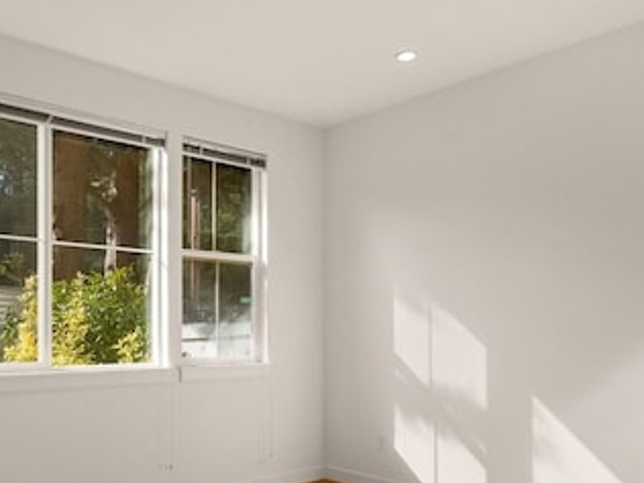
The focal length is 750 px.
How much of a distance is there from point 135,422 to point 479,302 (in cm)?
231

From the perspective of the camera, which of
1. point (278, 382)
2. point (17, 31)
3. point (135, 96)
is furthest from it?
point (278, 382)

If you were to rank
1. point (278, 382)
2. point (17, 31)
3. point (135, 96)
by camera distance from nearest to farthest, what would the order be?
point (17, 31) → point (135, 96) → point (278, 382)

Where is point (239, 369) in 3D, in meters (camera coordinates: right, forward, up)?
(-0.59, 5.22, -0.90)

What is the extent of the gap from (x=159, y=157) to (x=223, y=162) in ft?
1.80

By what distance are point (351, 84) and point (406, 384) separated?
2097mm

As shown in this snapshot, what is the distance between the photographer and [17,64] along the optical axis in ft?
13.2

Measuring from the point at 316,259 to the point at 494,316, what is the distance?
157 cm

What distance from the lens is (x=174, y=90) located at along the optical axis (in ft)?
16.1

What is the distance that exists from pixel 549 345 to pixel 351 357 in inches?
62.6

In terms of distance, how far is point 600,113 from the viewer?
450 centimetres

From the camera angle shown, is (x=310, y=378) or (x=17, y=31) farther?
(x=310, y=378)

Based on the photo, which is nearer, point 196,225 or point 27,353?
point 27,353

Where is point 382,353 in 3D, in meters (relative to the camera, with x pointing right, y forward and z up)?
(0.42, 5.48, -0.81)

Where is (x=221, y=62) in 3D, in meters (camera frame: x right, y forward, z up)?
(-0.62, 4.55, 1.10)

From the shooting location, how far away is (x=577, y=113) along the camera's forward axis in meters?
4.59

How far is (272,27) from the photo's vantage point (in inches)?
162

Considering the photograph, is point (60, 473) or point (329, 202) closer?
point (60, 473)

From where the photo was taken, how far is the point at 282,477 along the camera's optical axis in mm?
5461

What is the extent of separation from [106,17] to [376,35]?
1.50m

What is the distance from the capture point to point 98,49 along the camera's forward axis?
4.23 m

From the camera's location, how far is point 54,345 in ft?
13.9

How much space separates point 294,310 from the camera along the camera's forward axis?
569 centimetres
